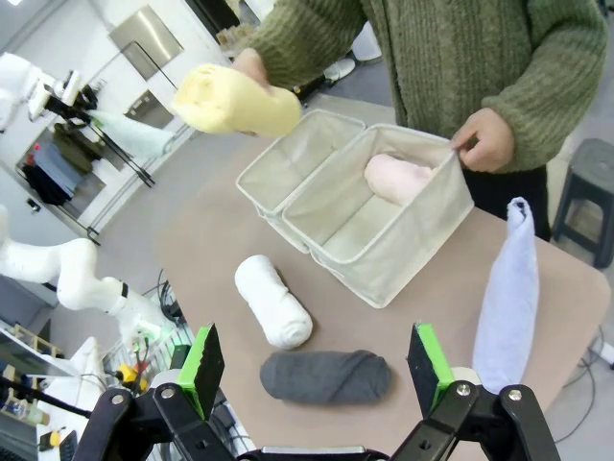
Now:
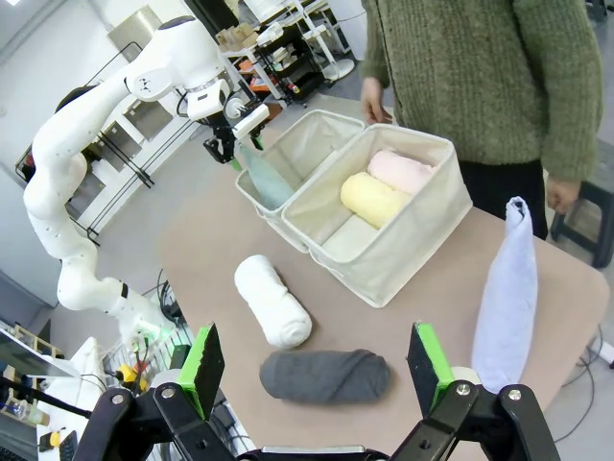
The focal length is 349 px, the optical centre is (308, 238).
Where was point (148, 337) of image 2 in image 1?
[148, 337]
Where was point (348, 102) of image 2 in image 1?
[349, 102]
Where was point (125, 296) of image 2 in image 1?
[125, 295]
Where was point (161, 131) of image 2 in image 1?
[162, 130]
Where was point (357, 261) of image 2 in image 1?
[358, 262]
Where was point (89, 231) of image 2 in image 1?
[89, 231]
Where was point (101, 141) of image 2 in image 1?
[102, 141]
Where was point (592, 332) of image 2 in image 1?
[593, 333]
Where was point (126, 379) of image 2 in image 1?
[126, 379]
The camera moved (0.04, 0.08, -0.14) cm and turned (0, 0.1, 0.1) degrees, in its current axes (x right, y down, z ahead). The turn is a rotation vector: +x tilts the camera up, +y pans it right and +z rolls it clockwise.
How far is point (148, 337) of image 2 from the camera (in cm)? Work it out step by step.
In image 1: (148, 337)
Lens distortion: too large to triangulate
Depth ~ 103.0 cm
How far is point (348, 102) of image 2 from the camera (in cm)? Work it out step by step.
In image 1: (349, 102)
Lens distortion: too large to triangulate
Depth ~ 281.5 cm
